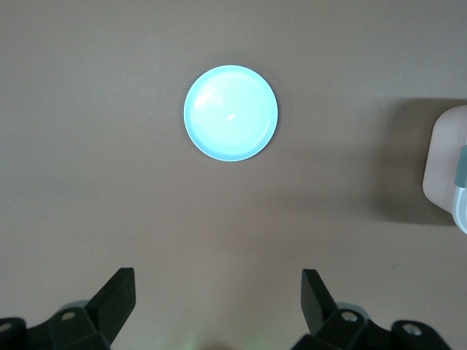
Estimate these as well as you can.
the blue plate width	7.4 inches
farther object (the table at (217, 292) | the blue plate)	The table
